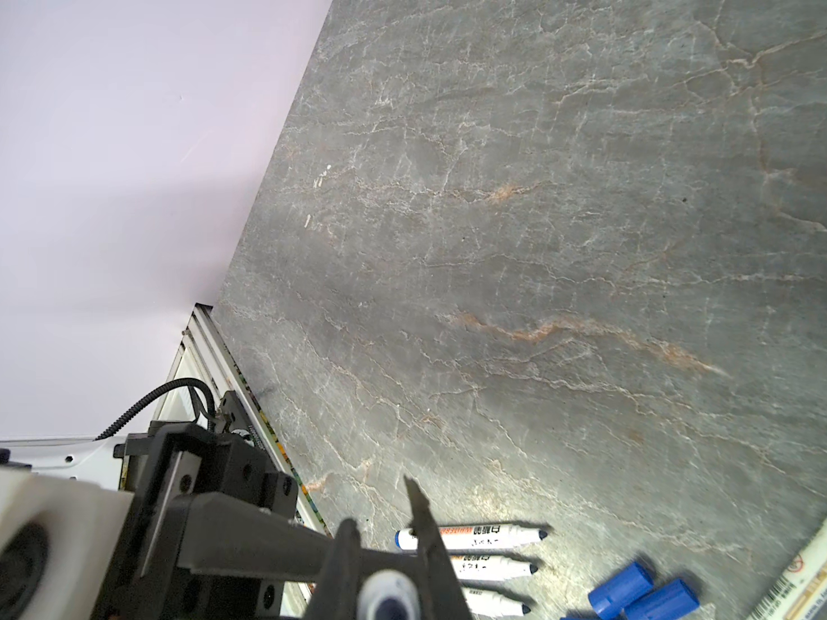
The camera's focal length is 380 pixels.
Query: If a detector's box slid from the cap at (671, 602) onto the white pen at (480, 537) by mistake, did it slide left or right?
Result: left
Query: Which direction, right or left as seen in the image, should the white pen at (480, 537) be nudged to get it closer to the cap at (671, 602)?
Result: right
